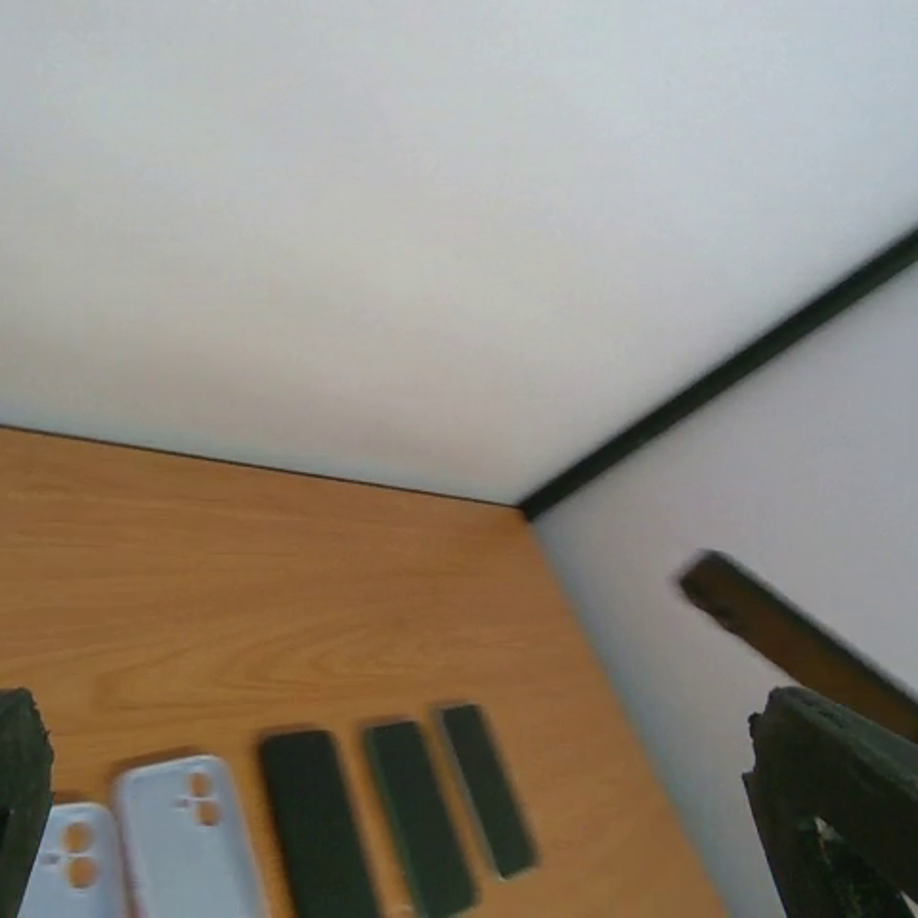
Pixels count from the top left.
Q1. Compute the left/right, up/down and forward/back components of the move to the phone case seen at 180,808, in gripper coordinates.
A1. 0.128 metres left, then 0.310 metres down, then 0.250 metres forward

